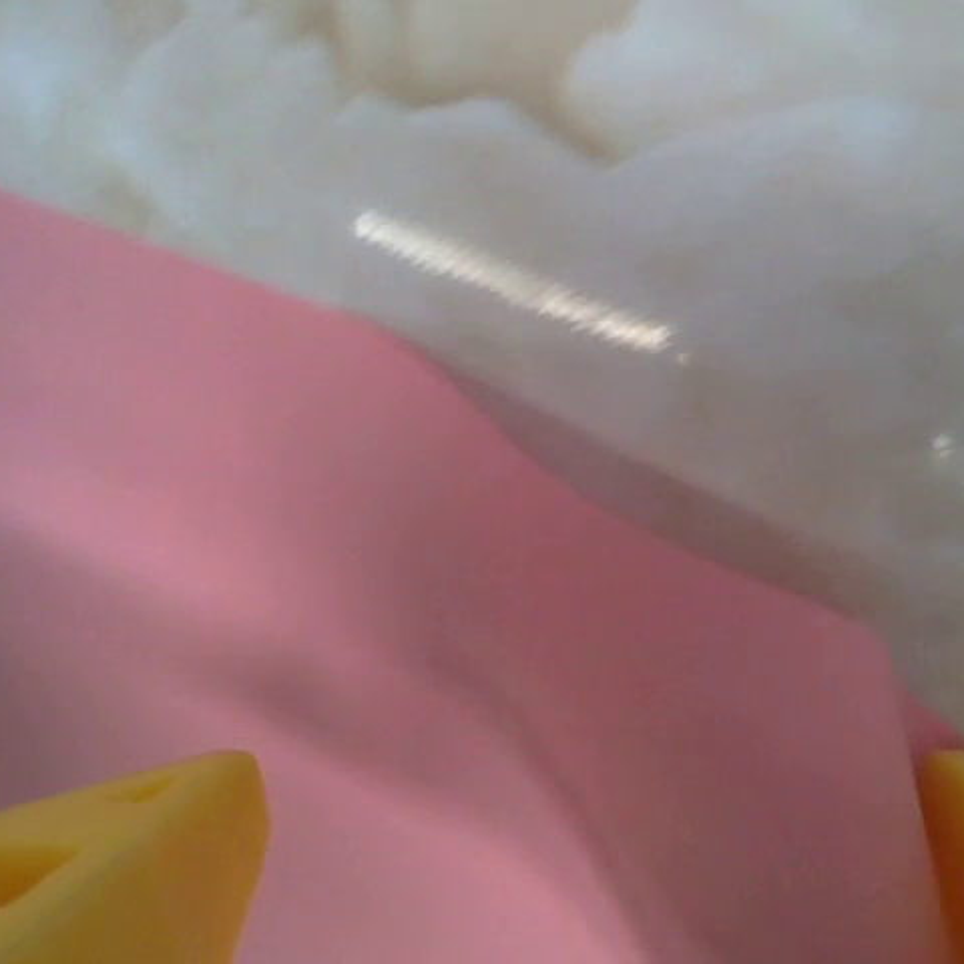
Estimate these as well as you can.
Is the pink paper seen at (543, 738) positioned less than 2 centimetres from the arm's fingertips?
yes

